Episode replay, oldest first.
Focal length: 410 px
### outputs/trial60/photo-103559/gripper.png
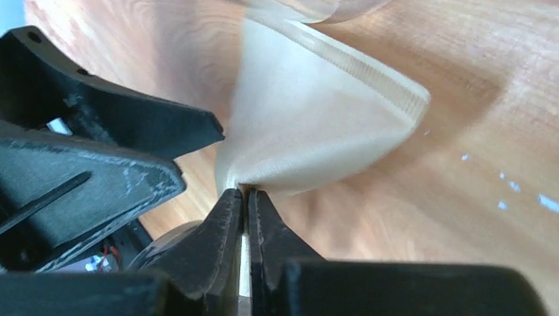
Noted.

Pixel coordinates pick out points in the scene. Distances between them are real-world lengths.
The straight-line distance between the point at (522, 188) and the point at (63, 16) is 15.4 inches.
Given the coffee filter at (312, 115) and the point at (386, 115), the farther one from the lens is the coffee filter at (312, 115).
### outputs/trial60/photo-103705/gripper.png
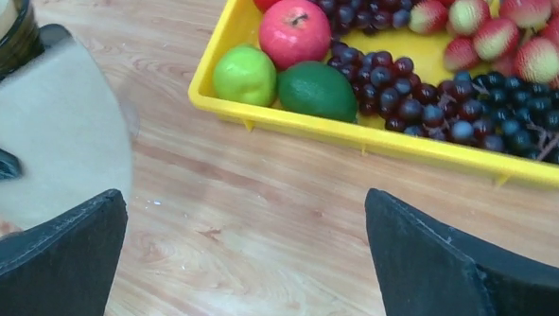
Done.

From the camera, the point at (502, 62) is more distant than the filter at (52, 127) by 8.4 inches.
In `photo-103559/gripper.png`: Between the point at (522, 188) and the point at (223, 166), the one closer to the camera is the point at (522, 188).
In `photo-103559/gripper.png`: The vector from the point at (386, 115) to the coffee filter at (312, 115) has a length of 1.3 inches.
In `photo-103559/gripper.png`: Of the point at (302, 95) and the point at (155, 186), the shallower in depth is the point at (155, 186).
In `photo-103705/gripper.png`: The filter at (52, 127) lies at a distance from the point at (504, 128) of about 14.5 inches.
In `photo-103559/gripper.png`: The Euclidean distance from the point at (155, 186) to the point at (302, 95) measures 2.9 inches.
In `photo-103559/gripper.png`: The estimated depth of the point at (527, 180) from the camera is 5.0 inches.
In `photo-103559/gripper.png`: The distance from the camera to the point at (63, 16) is 14.4 inches.
